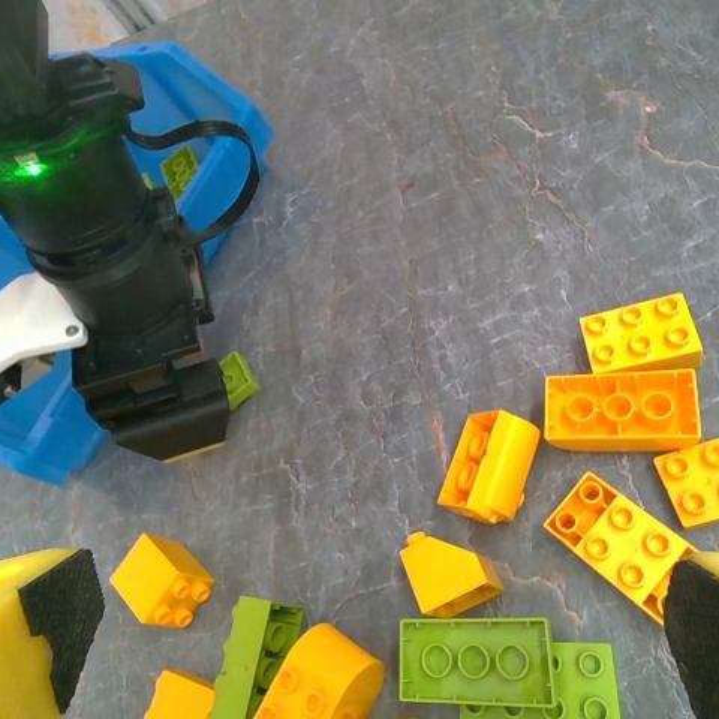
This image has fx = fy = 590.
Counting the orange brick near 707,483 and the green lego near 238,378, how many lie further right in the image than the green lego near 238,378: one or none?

One

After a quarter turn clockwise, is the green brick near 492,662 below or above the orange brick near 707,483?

Above

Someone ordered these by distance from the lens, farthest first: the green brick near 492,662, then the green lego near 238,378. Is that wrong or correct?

Wrong

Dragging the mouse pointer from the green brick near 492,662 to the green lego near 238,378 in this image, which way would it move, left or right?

Left

